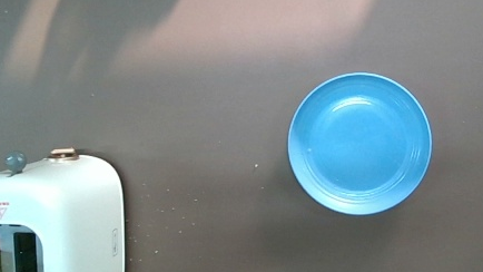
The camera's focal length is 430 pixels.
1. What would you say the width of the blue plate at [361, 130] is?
Roughly 19.9 cm.
